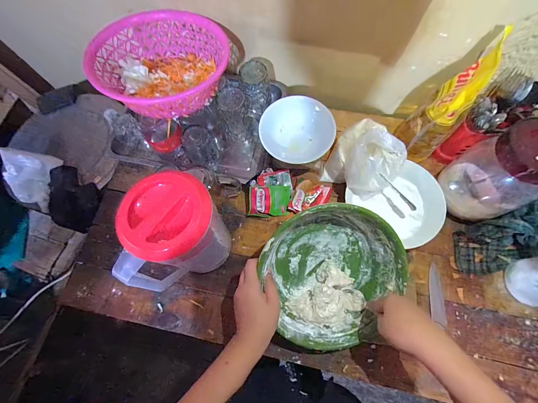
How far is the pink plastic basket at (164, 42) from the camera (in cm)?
55.1
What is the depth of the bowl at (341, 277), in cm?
46.1
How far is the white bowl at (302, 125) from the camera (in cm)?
56.8
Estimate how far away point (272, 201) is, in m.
0.569
